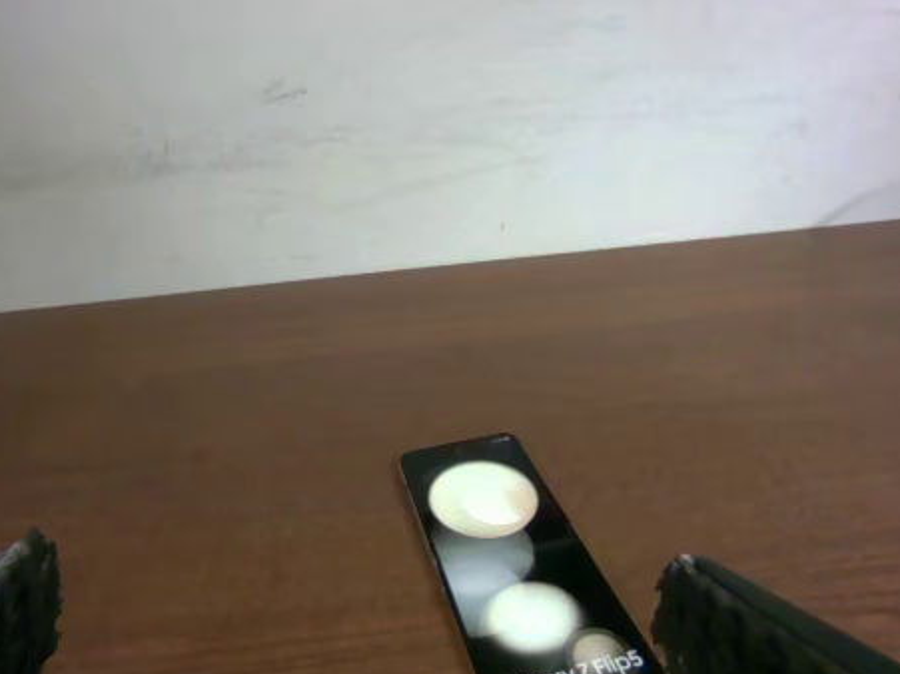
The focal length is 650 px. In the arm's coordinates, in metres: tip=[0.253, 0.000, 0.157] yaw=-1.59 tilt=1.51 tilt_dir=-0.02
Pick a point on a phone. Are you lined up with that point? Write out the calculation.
Phone: at (563, 661)
Where the gripper would land if lowered vertically: below the image
Gap right in the image ≈ 0.060 m
Gap up in the image ≈ 0.099 m
Image right, in the arm's axes = (cos(yaw), sin(yaw)) = (cos(-1.59), sin(-1.59)) = (-0.019, -1.000)
Image up, in the arm's axes = (-sin(yaw), cos(yaw)) = (1.000, -0.019)
Move = gap right × image right + gap up × image up = 0.060 × (-0.019, -1.000) + 0.099 × (1.000, -0.019) = (0.098, -0.062) m
New position = tip + move = (0.253, 0.000) + (0.098, -0.062) = (0.351, -0.062) m
Distance to move = √(0.098² + (-0.062)²) = 0.116 m
Lined up (within 0.02 m)? 0.116 ≥ 0.02, so no
